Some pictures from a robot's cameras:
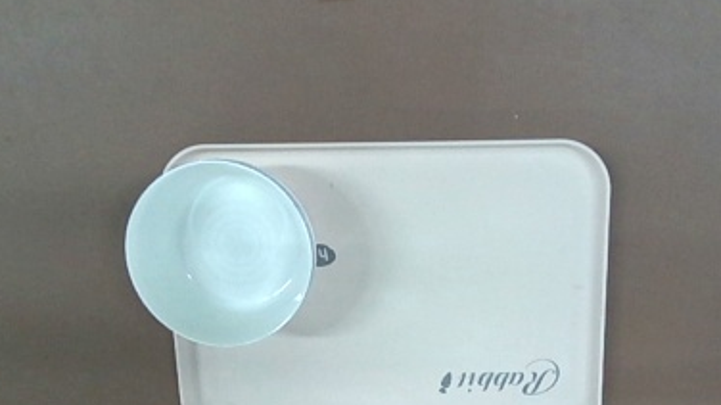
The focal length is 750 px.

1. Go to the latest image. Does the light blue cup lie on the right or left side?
Left
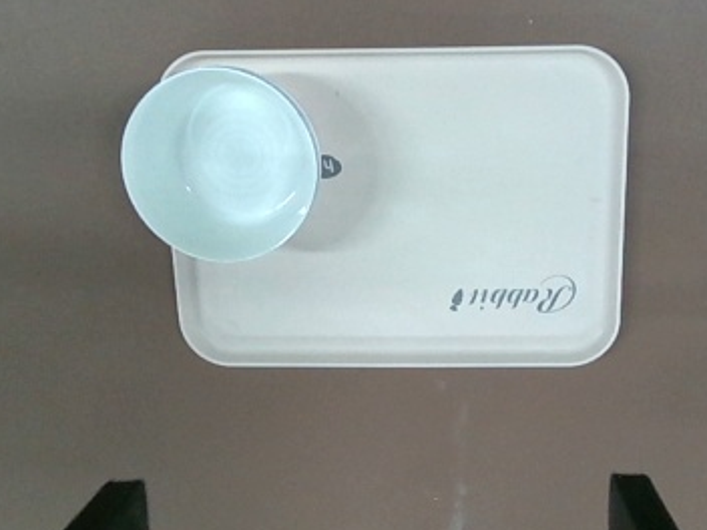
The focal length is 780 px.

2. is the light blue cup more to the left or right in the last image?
Left
